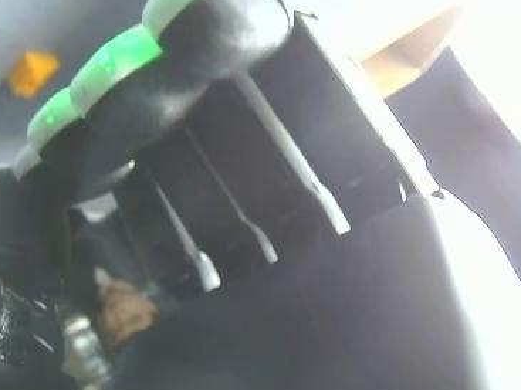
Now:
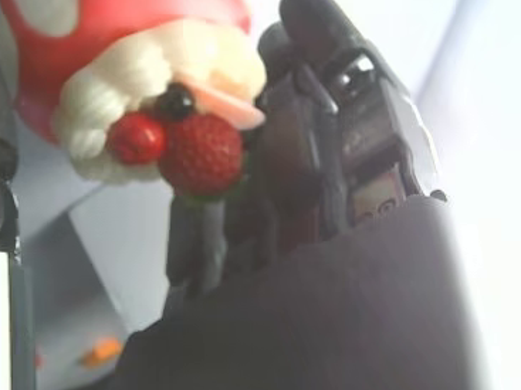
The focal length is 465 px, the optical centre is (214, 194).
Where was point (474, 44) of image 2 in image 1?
out of view
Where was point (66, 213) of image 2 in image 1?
out of view
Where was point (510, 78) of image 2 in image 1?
out of view
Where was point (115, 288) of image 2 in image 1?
out of view
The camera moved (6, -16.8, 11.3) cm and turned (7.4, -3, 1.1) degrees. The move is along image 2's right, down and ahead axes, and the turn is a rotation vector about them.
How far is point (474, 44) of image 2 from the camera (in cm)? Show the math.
In image 1: out of view, so can't triangulate
Depth ≈ 31.4 cm
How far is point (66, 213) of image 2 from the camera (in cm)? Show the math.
In image 1: out of view, so can't triangulate
Depth ≈ 23.8 cm
